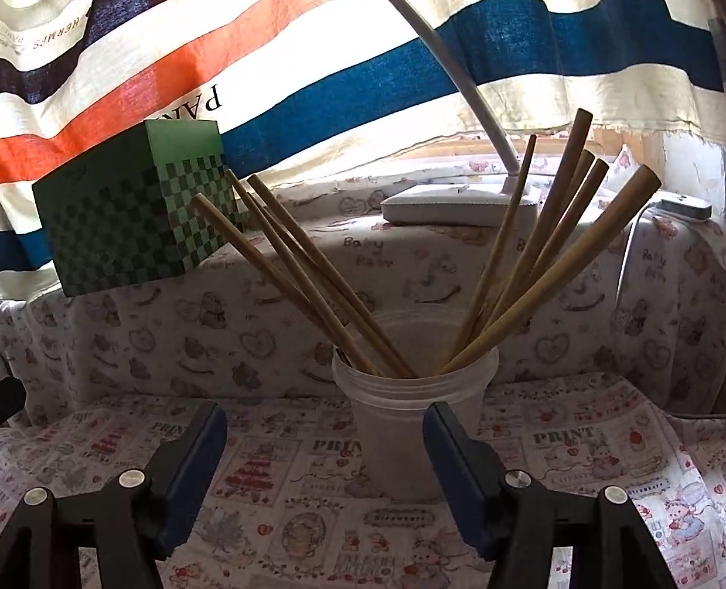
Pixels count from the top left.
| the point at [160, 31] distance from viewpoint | 27.2 cm |
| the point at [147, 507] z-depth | 5.9 cm |
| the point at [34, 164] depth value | 27.8 cm |
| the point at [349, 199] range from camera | 36.7 cm |
